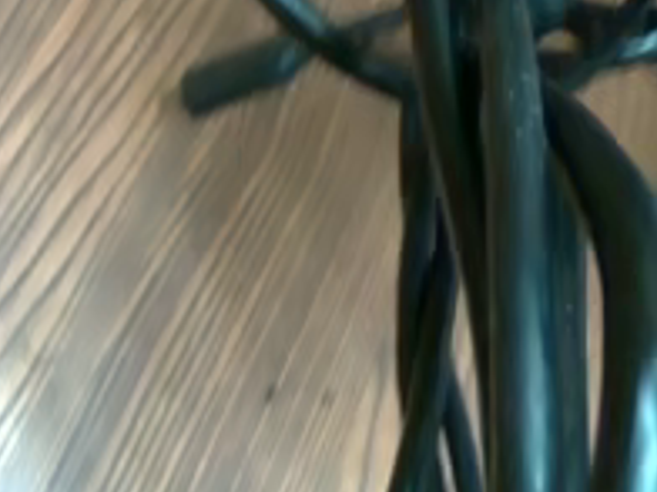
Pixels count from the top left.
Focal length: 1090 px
how far away is the spot at pixel (5,443) from the spot at pixel (202,5)
a. 11 cm
b. 19 cm
-> b.
How far away from the viewer does the spot at pixel (15,266) sit?
a. 41 cm
b. 74 cm
-> a.
The spot at pixel (202,5) — depth?
a. 47 cm
b. 11 cm
c. 98 cm
d. 22 cm
-> a.
Find the distance between the spot at pixel (219,282) and the camera.
a. 71 cm
b. 117 cm
c. 26 cm
d. 43 cm
-> d.
Please verify whether the lens is less than 70 cm from the spot at pixel (276,466).
a. No
b. Yes
-> b.
